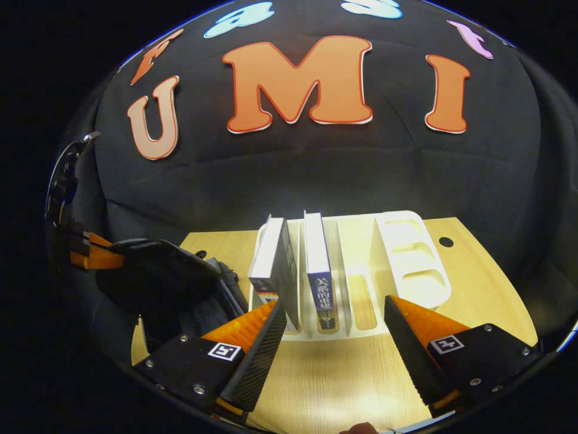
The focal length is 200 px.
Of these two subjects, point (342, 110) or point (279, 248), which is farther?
point (342, 110)

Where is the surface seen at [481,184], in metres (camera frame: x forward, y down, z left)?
(0.430, -0.149, -0.684)

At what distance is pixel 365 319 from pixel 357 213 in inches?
14.62

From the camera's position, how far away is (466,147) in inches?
14.32

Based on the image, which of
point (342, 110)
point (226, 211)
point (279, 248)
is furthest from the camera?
point (226, 211)

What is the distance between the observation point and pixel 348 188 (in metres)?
0.537

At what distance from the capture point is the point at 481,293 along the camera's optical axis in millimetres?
282

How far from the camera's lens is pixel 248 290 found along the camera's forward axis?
48.5 centimetres

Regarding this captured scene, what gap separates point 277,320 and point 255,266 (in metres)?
0.121

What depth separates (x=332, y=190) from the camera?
54.5 centimetres

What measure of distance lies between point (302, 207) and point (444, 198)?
50.0 centimetres

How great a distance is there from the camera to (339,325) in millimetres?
350

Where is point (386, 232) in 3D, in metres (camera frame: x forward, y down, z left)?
(0.355, 0.035, -0.195)

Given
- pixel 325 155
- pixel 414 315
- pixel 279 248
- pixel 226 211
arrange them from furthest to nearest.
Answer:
pixel 226 211 > pixel 325 155 > pixel 279 248 > pixel 414 315

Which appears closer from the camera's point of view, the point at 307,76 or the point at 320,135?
the point at 307,76

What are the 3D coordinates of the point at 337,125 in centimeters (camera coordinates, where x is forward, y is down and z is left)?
(40.6, -25.1, -10.5)

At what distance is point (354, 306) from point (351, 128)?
48.2 cm

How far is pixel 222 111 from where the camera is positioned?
39.8cm

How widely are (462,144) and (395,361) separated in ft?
2.225

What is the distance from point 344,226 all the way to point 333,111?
306 mm

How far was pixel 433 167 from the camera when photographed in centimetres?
44.3

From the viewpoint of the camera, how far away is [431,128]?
1.180ft
